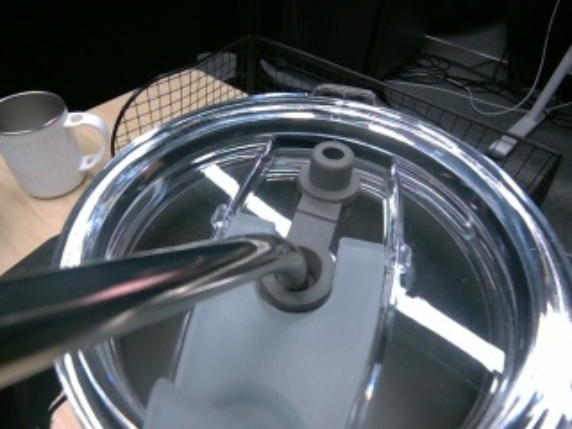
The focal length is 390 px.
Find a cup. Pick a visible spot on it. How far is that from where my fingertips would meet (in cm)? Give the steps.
Where the fingertips would meet: at (285, 244), depth ~ 11.2 cm
Cup: at (54, 170), depth ~ 44.4 cm
Ahead = object depth - fingertip depth = 44.4 - 11.2 = 33.2 cm
Right of the fingertips ~ -23.8 cm
Down from the fingertips ~ -6.0 cm
Total distance = sqrt(ahead**2 + right**2 + down**2) = sqrt(33.2**2 + (-23.8)**2 + (-6.0)**2) = 41.3 cm
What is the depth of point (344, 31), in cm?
161.7
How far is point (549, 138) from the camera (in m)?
1.643
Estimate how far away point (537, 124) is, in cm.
168.4
